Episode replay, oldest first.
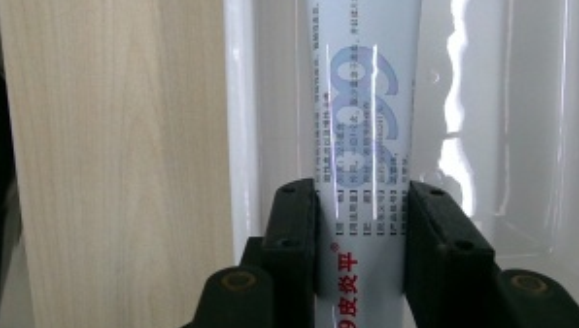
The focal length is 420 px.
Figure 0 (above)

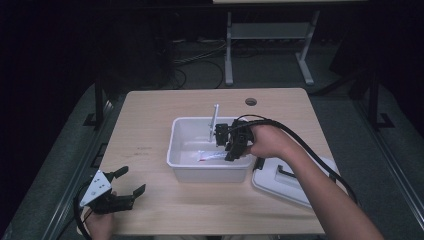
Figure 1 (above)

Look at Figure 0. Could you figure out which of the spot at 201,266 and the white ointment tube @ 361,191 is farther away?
The spot at 201,266.
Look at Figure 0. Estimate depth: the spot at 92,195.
24.1 centimetres.
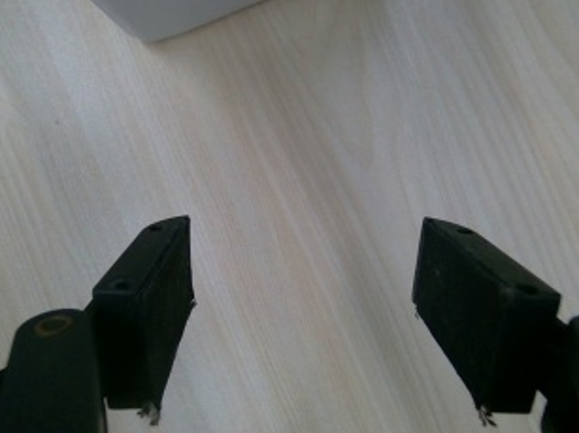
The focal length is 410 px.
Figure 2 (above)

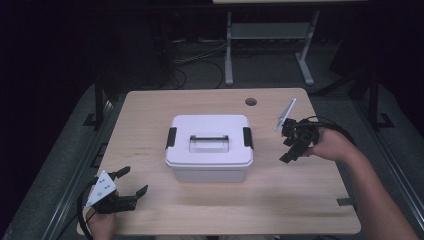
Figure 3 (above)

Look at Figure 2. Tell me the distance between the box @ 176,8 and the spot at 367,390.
21.4 centimetres.
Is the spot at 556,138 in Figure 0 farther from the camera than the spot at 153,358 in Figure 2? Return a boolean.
True
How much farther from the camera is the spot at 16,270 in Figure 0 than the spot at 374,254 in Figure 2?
10.0 centimetres.
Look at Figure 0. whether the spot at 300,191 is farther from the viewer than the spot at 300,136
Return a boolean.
False
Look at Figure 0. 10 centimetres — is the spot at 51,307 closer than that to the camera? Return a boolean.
False
